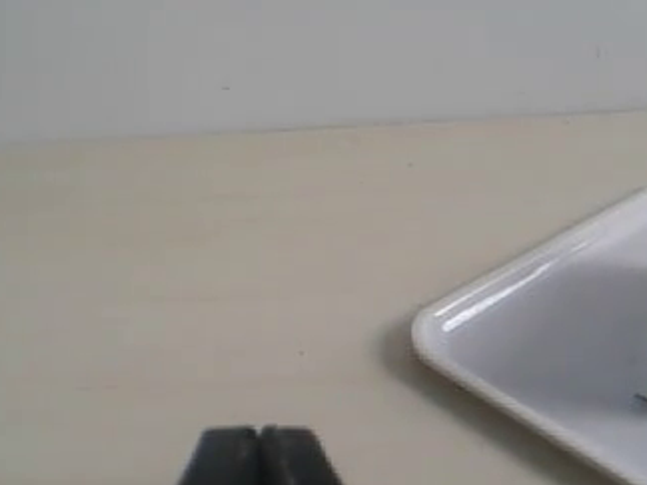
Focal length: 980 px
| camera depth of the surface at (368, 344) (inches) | 18.5 |
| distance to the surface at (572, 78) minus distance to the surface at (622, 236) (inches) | 5.7 |
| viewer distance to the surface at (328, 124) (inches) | 27.3 |
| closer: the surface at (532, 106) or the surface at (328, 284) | surface at (328, 284) |
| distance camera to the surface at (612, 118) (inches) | 26.8 |
